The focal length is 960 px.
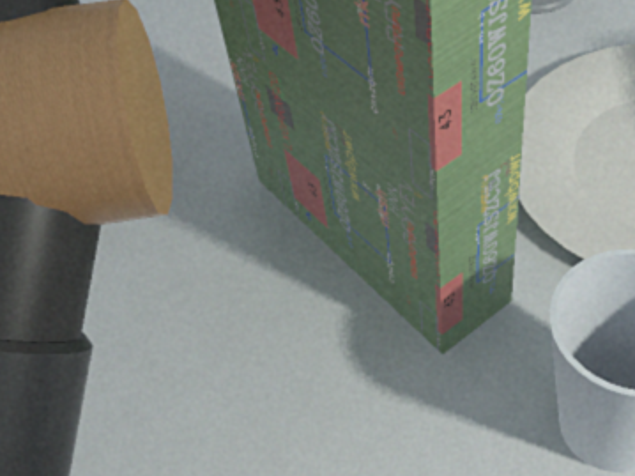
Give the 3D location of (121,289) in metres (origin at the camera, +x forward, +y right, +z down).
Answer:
(0.616, -0.123, 0.032)

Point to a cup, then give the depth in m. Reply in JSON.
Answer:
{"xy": [632, 345], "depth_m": 0.506}

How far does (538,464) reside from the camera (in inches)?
19.98

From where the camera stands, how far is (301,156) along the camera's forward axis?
565 mm

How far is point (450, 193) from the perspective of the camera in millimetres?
453

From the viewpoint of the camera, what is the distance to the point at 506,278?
1.803 feet

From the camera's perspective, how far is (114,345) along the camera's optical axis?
58.9 centimetres

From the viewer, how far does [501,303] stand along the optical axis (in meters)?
0.565

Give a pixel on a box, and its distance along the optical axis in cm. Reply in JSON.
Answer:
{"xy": [377, 36], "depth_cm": 40.9}

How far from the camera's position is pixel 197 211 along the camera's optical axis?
64.9cm

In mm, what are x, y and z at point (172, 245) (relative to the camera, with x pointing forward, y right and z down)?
(633, -94, 5)

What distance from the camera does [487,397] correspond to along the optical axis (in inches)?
21.11
